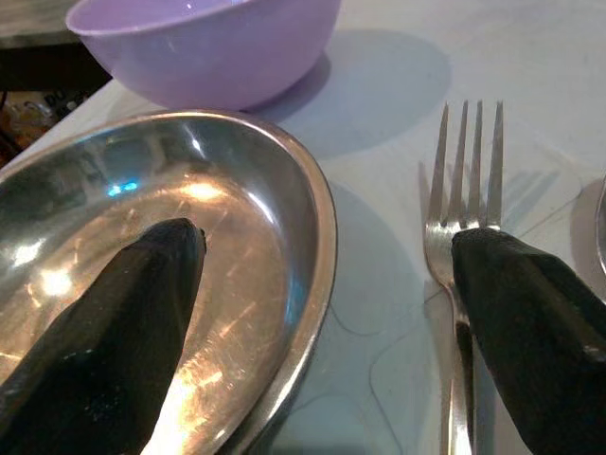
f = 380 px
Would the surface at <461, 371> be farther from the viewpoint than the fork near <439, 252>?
no
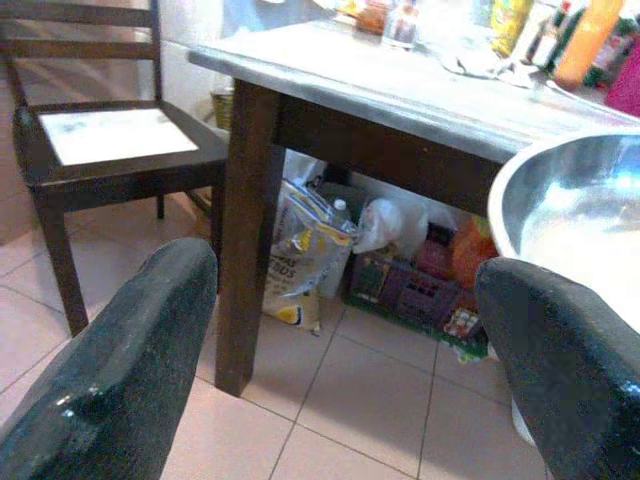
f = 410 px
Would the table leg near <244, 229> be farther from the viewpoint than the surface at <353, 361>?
no
